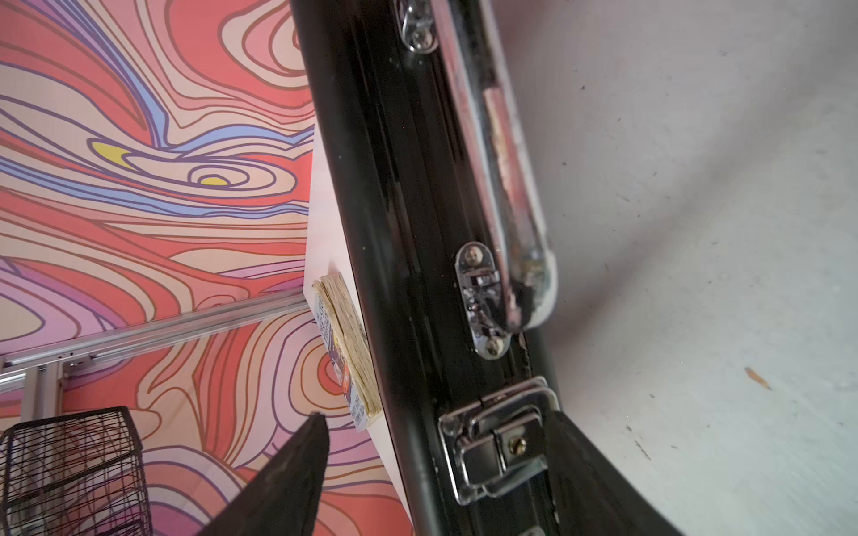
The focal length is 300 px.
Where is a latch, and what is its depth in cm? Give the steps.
Position in the image: (493, 436)
Opposite edges: (484, 397), (521, 483)
Size in the image = √((521 − 484)² + (483 − 397)²) = 94 px
Real size ≈ 2.8 cm
Depth = focal length × real size / size in the image = 300 × 2.8 / 94 = 8.9 cm
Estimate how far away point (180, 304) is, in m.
0.55
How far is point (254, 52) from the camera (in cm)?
38.6
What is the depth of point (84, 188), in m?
0.38
